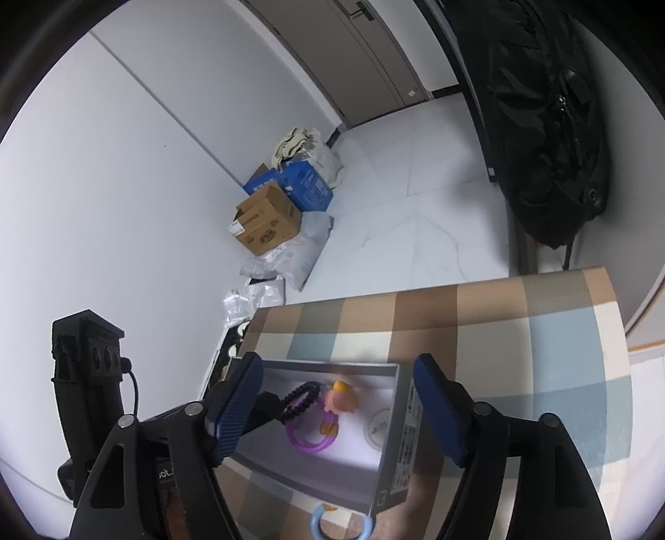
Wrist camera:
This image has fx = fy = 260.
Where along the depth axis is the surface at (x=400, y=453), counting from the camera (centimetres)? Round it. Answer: 13 cm.
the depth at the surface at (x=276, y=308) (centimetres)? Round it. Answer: 35 cm.
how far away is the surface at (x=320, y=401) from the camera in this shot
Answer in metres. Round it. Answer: 0.22 m.
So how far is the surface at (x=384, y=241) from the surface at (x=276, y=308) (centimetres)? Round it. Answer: 69 cm.
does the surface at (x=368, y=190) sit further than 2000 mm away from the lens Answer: No.
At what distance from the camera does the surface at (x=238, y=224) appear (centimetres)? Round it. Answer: 102 cm.
